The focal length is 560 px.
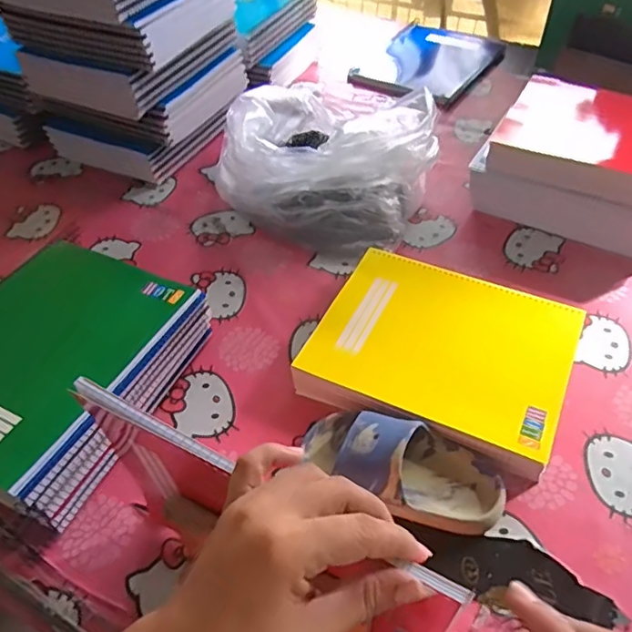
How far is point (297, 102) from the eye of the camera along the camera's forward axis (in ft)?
2.549

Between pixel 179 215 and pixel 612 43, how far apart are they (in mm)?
780

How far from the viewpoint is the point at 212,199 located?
80.6cm

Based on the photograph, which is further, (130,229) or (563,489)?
(130,229)

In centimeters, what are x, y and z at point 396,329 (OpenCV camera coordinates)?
(8.6, 1.4, 59.4)

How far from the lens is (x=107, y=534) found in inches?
19.26

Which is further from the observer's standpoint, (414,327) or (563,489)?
(414,327)

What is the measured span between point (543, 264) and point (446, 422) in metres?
0.298

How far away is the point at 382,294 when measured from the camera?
24.55 inches

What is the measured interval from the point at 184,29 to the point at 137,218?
265mm

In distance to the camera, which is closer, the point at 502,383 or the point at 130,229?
the point at 502,383

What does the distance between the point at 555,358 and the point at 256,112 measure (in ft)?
1.542

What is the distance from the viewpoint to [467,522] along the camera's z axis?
46.6 cm

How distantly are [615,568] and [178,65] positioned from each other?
776 mm

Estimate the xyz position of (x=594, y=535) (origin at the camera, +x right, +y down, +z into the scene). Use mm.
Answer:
(237, 187, 475)

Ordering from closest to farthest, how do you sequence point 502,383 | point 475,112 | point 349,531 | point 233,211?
point 349,531
point 502,383
point 233,211
point 475,112

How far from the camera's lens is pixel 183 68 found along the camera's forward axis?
79.0 cm

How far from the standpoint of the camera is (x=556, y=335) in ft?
1.873

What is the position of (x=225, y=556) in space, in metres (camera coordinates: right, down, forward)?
(-0.039, 0.103, 0.238)

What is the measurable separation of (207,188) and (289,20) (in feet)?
1.343

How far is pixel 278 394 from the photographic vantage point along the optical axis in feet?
1.905

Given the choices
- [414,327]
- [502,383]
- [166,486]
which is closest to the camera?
[166,486]

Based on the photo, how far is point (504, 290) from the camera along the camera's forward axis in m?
0.619
